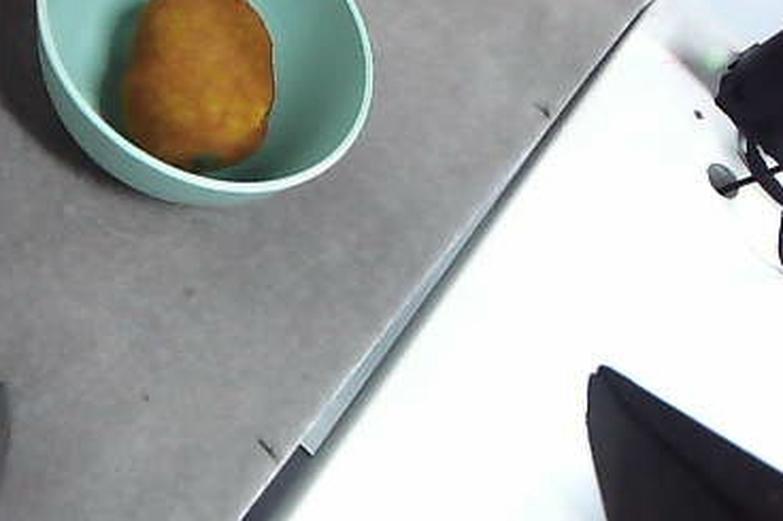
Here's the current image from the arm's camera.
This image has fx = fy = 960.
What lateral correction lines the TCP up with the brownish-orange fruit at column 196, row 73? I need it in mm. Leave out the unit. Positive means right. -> -37
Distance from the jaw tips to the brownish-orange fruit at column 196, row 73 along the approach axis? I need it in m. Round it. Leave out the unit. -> 0.22
